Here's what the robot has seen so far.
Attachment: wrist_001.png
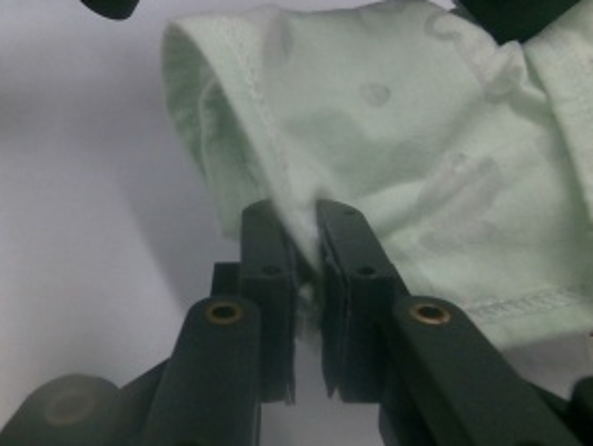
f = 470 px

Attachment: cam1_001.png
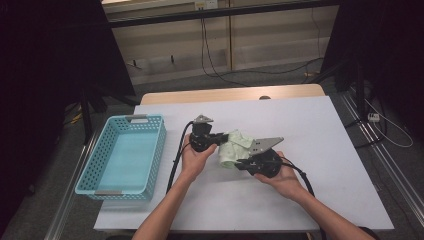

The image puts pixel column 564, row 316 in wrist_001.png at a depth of 93 millimeters.
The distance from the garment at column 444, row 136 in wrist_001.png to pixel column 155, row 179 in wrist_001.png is 114 millimeters.
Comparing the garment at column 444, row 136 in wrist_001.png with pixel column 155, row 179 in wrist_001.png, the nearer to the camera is the garment at column 444, row 136 in wrist_001.png.
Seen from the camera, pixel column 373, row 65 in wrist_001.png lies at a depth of 111 millimeters.
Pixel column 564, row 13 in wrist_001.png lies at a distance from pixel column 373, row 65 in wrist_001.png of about 41 millimeters.
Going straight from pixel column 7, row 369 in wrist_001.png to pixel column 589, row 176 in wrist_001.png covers 159 millimeters.
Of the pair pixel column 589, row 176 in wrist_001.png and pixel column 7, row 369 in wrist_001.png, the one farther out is pixel column 7, row 369 in wrist_001.png.
